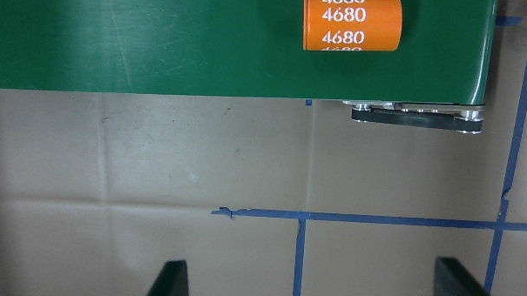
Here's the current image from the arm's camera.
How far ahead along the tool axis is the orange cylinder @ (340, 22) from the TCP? 7.4 inches
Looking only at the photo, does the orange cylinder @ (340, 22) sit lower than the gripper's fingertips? No
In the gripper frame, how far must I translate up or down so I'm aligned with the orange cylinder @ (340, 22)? Up by 4.9 inches
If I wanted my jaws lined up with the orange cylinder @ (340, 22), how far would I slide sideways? Right by 1.5 inches
